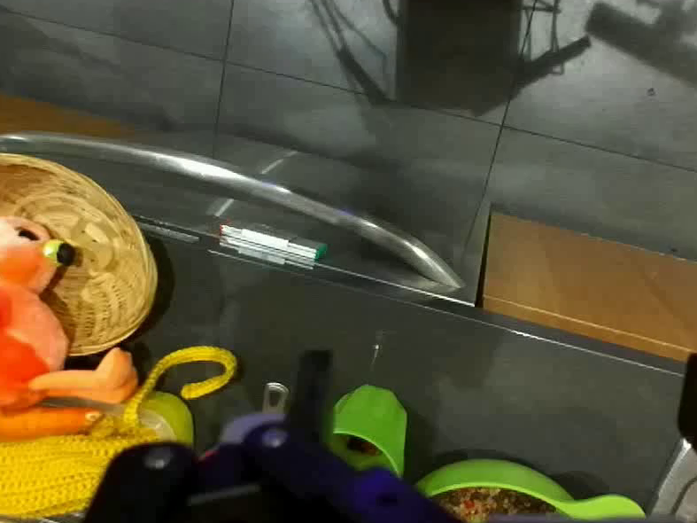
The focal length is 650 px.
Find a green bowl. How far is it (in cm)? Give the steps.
Pixel: (482, 472)
Edge pixels: (430, 473), (637, 504)
Span in pixels = √((637 − 430)² + (504 − 473)²) = 209 px
Real span ≈ 15.8 cm
Depth = focal length × real span ÷ span in pixels = 650 × 15.8 ÷ 209 = 49.1 cm
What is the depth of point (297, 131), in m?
1.382
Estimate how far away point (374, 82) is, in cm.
132.7
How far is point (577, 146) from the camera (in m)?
1.306
